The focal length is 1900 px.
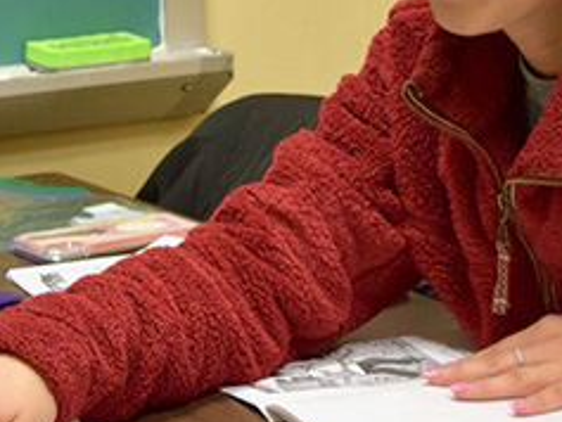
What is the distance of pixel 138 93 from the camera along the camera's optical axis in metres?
2.66

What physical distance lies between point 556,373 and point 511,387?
0.11 feet

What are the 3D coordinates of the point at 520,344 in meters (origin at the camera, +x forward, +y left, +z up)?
(1.49, -0.18, -0.10)

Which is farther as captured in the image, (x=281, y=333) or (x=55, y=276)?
(x=55, y=276)

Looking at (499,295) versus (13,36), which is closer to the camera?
(499,295)

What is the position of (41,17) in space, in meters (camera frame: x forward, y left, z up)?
(2.56, 0.32, 0.26)

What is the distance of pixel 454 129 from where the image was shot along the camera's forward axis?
60.9 inches

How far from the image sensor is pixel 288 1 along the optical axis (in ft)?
9.21

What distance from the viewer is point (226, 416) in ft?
4.67

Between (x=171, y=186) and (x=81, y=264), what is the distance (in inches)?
25.5

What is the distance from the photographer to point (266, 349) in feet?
4.93

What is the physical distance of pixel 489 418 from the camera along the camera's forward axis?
1.40m

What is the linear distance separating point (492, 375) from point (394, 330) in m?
0.22

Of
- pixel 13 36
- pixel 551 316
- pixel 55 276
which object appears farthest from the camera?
pixel 13 36

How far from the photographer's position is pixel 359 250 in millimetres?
1599

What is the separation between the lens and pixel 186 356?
143 centimetres

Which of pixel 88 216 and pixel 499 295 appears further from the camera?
pixel 88 216

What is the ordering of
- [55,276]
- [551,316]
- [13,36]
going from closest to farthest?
1. [551,316]
2. [55,276]
3. [13,36]

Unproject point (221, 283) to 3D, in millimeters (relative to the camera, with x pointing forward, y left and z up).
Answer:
(1508, 47, -57)

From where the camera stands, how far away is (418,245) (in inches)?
63.2

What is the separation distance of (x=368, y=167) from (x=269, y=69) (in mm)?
1204

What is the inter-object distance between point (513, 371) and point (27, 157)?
4.24 ft

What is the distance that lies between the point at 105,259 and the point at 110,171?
0.85 m
